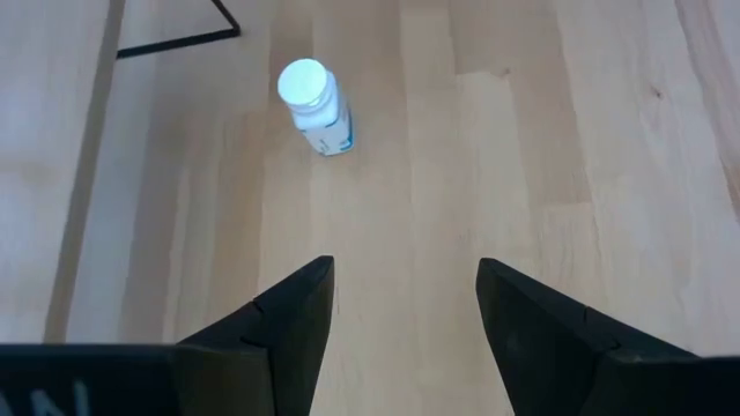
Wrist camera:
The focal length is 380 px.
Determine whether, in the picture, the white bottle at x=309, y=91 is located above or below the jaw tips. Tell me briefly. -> The white bottle at x=309, y=91 appears above the jaw tips in the picture.
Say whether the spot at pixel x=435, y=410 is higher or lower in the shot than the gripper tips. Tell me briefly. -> In the shot, the spot at pixel x=435, y=410 appears lower than the gripper tips.
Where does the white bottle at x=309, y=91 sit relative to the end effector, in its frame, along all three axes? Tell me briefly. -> To get to the white bottle at x=309, y=91: 5.8 cm left, 4.4 cm up and 19.0 cm forward.
